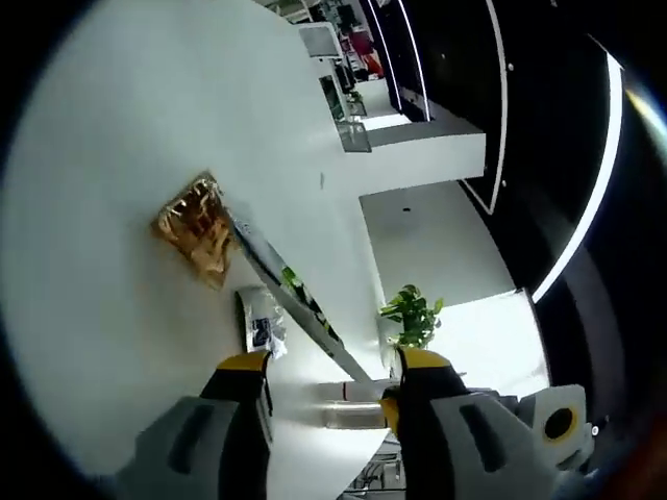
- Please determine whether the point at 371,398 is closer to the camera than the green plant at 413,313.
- Yes
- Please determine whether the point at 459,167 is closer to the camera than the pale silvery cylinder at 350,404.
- No
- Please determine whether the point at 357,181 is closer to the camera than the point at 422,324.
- No
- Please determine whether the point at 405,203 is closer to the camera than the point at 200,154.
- No
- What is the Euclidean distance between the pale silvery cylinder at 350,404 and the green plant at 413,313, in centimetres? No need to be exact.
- 88 cm
